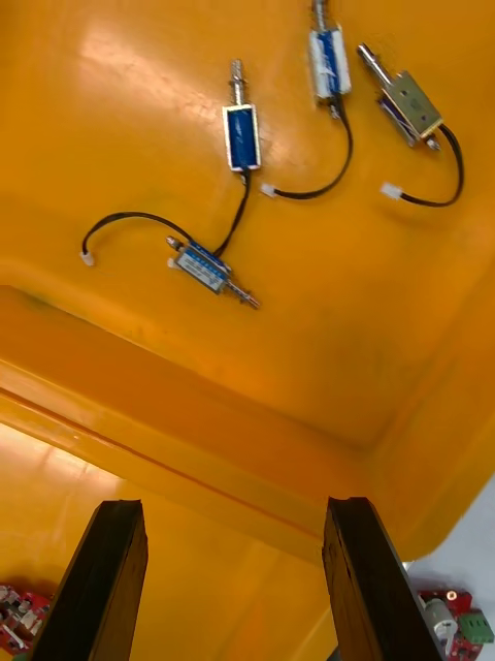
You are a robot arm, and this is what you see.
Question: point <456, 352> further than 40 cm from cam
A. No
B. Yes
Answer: A

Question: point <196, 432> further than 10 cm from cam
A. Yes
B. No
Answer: A

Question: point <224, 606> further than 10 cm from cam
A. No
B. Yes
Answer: B

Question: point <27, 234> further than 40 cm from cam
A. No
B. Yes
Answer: A

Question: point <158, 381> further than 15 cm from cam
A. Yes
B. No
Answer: A

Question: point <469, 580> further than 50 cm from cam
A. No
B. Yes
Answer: A

